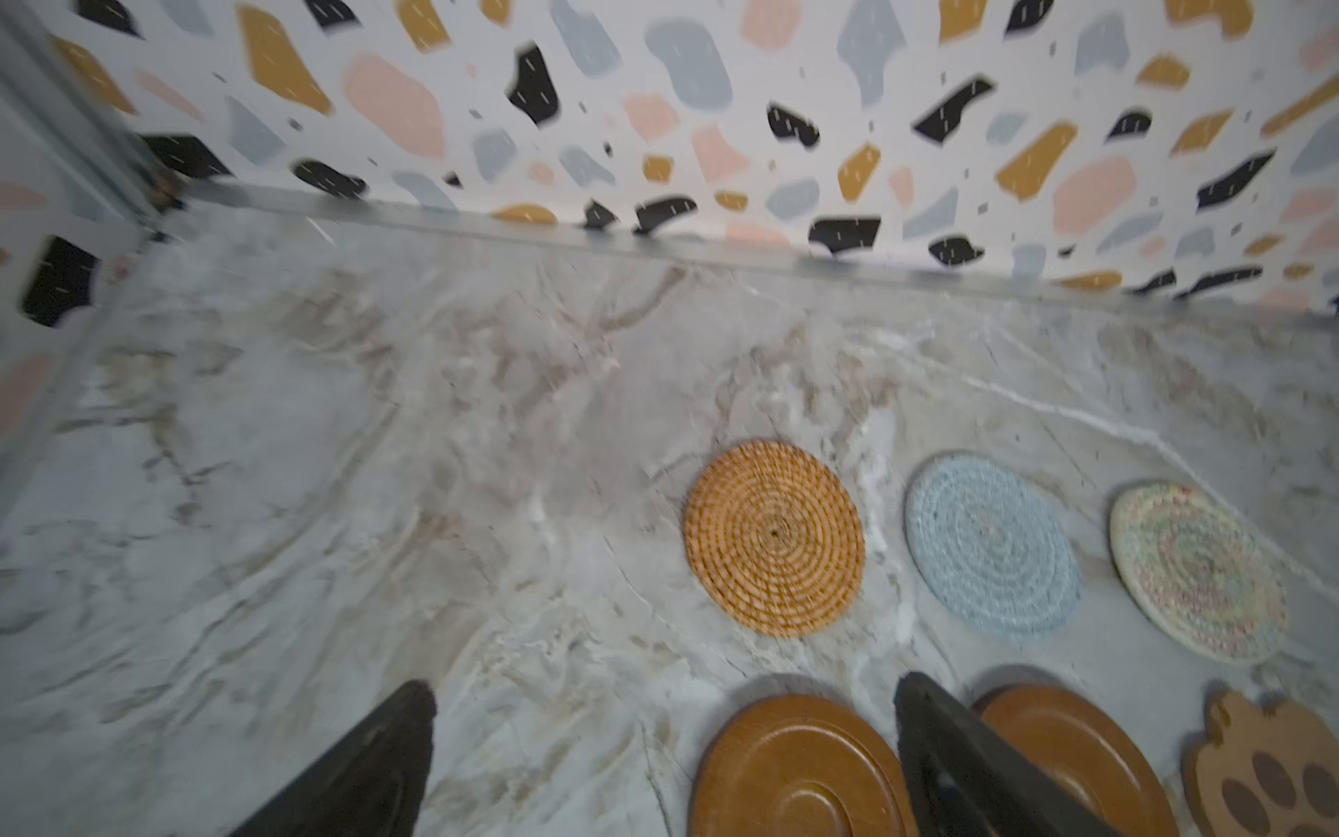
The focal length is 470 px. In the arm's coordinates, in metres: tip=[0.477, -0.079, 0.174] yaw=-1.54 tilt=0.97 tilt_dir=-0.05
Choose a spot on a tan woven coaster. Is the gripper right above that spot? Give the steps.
Tan woven coaster: at (774, 538)
Where the gripper would land: (620, 715)
Offset right in the picture ~ 0.086 m
Offset up in the picture ~ 0.082 m
Picture right, in the arm's axes = (cos(yaw), sin(yaw)) = (cos(-1.54), sin(-1.54)) = (0.031, -1.000)
Picture up, in the arm's axes = (-sin(yaw), cos(yaw)) = (1.000, 0.031)
Move = offset right * picture right + offset up * picture up = 0.086 * (0.031, -1.000) + 0.082 * (1.000, 0.031) = (0.085, -0.083) m
Goal = tip + move = (0.477, -0.079) + (0.085, -0.083) = (0.562, -0.162) m
Distance to move = sqrt(0.085**2 + (-0.083)**2) = 0.119 m
Lined up (within 0.02 m)? 0.119 >= 0.02, so no
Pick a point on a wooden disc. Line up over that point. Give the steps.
Wooden disc: at (802, 771)
Where the gripper would land: (620, 715)
Offset right in the picture ~ 0.086 m
Offset up in the picture ~ -0.023 m
Picture right, in the arm's axes = (cos(yaw), sin(yaw)) = (cos(-1.54), sin(-1.54)) = (0.031, -1.000)
Picture up, in the arm's axes = (-sin(yaw), cos(yaw)) = (1.000, 0.031)
Move = offset right * picture right + offset up * picture up = 0.086 * (0.031, -1.000) + (-0.023) * (1.000, 0.031) = (-0.020, -0.087) m
Goal = tip + move = (0.477, -0.079) + (-0.020, -0.087) = (0.457, -0.166) m
Distance to move = sqrt((-0.020)**2 + (-0.087)**2) = 0.089 m
Lined up before the move (within 0.02 m)? 0.089 >= 0.02, so no
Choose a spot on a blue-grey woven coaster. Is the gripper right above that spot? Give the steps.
Blue-grey woven coaster: at (987, 542)
Where the gripper would land: (620, 715)
Offset right in the picture ~ 0.220 m
Offset up in the picture ~ 0.083 m
Picture right, in the arm's axes = (cos(yaw), sin(yaw)) = (cos(-1.54), sin(-1.54)) = (0.031, -1.000)
Picture up, in the arm's axes = (-sin(yaw), cos(yaw)) = (1.000, 0.031)
Move = offset right * picture right + offset up * picture up = 0.220 * (0.031, -1.000) + 0.083 * (1.000, 0.031) = (0.090, -0.217) m
Goal = tip + move = (0.477, -0.079) + (0.090, -0.217) = (0.567, -0.296) m
Distance to move = sqrt(0.090**2 + (-0.217)**2) = 0.235 m
Lined up (within 0.02 m)? 0.235 >= 0.02, so no
